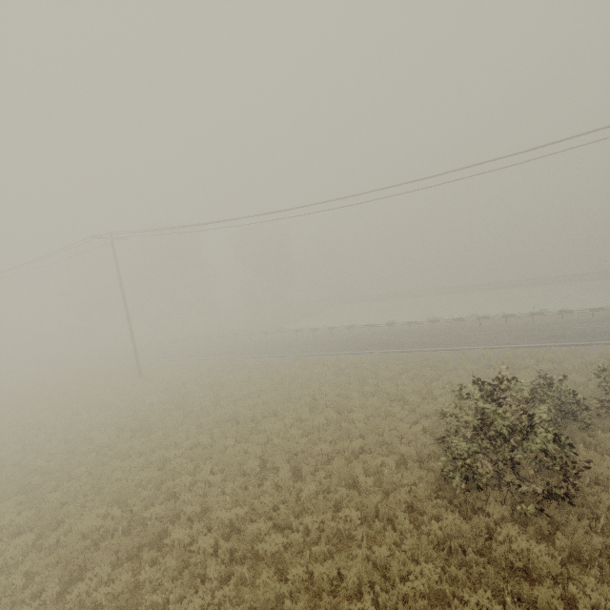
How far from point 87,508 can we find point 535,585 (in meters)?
12.7

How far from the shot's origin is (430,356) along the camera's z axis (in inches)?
778

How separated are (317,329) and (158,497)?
2382cm

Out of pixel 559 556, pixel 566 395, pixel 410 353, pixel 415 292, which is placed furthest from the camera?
pixel 415 292

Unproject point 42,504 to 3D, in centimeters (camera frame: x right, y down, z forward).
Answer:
(-913, 695, 1061)

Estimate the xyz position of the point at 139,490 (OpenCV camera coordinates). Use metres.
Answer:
(-5.84, 6.55, 10.77)

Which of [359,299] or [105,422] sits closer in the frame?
[105,422]

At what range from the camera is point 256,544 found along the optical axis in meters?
7.89

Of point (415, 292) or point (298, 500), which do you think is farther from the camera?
point (415, 292)

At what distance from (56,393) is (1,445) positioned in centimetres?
878

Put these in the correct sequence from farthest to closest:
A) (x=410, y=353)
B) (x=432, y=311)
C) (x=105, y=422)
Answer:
(x=432, y=311) → (x=410, y=353) → (x=105, y=422)

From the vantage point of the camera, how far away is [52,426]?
17.9m

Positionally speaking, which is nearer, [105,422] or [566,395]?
[566,395]

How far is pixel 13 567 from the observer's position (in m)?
8.33

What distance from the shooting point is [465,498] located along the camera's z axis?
8188mm

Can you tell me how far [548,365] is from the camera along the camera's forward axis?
16.1 meters

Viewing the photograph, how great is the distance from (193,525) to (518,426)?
9.06 m

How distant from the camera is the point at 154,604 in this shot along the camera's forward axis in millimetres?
6797

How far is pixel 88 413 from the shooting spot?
18500 mm

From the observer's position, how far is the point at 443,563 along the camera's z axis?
6.78m
